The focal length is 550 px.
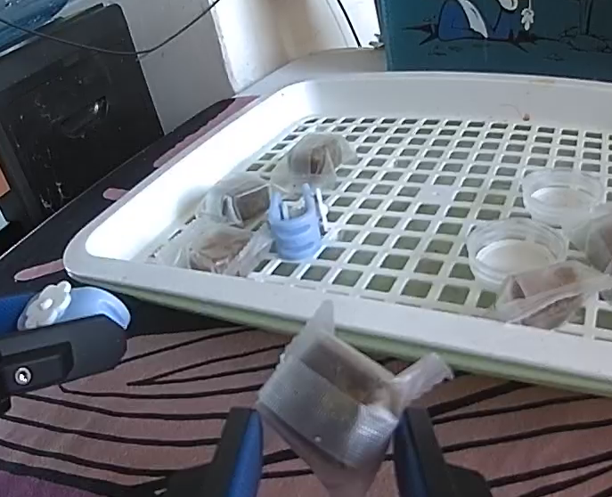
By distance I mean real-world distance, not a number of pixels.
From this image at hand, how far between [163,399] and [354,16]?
703 millimetres

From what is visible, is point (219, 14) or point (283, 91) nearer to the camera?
point (283, 91)

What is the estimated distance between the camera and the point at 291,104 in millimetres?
403

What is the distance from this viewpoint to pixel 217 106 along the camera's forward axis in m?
0.51

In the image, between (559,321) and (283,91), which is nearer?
(559,321)

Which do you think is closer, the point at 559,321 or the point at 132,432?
the point at 559,321

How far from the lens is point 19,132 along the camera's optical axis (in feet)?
1.42

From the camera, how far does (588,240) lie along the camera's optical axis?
196mm

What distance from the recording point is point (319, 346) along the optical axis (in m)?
0.13

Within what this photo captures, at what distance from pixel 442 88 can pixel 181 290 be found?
239 millimetres

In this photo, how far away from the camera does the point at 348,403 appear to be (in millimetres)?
114

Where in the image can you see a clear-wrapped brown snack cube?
(335, 392)

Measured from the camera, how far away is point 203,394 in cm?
20.6

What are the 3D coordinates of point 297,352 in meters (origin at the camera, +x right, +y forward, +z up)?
(-0.002, 0.128, -0.025)

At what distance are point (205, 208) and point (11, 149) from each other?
0.24 m

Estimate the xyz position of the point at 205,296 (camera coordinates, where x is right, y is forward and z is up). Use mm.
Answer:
(-37, 197, -17)

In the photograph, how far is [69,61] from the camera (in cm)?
47.8

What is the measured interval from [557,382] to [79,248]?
22.1 cm
